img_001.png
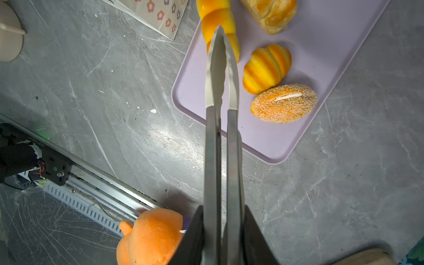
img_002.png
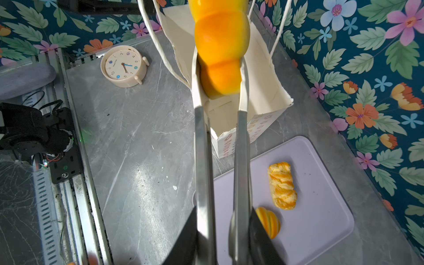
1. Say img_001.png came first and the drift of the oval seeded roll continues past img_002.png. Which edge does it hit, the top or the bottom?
The bottom
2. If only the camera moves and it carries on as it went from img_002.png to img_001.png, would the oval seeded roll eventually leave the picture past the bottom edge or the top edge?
The top edge
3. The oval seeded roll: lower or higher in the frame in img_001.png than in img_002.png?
Higher
